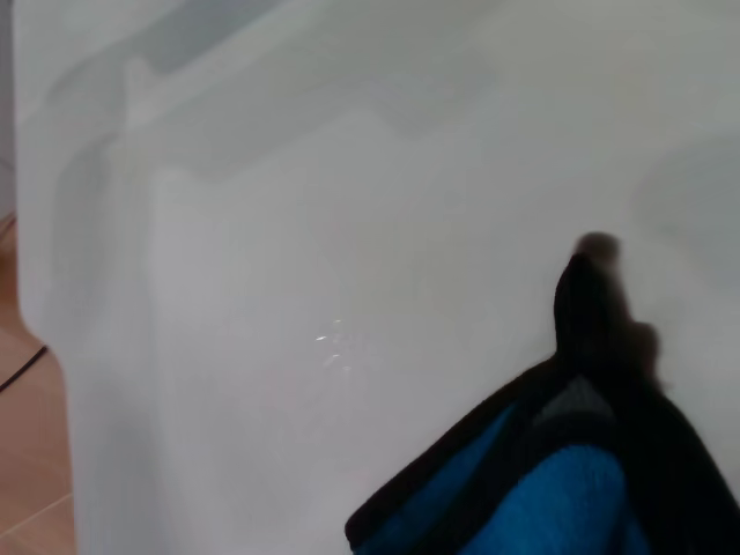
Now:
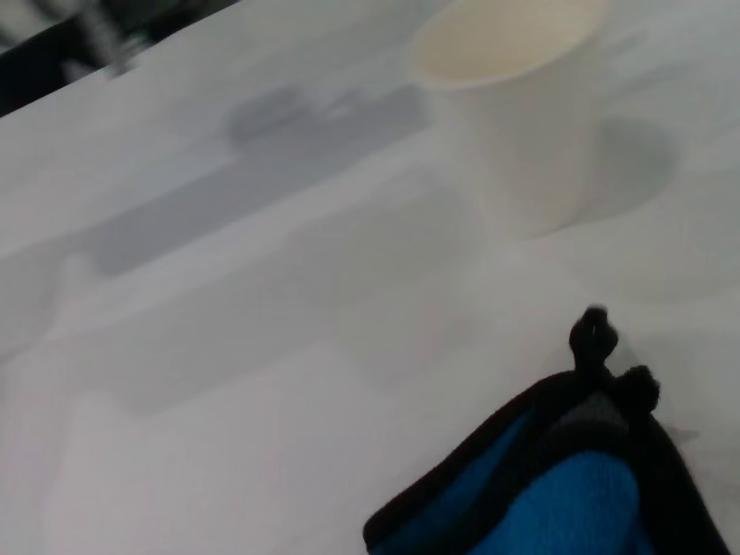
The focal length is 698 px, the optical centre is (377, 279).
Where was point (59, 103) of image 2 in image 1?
out of view
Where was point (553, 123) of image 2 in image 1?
out of view
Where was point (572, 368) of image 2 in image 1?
moved
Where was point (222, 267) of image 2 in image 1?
[313, 28]
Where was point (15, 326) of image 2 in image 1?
[129, 101]
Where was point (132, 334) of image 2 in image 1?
[236, 98]
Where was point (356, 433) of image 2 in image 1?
[454, 164]
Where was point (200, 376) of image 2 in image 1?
[304, 129]
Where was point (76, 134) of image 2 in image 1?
out of view
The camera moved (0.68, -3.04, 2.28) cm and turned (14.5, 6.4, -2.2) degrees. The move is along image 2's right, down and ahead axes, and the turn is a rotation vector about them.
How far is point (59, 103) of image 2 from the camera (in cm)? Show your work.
Match in image 1: out of view, so can't triangulate
Depth by eye ~ 55.3 cm
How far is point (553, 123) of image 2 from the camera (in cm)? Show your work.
Match in image 1: out of view, so can't triangulate
Depth by eye ~ 25.3 cm
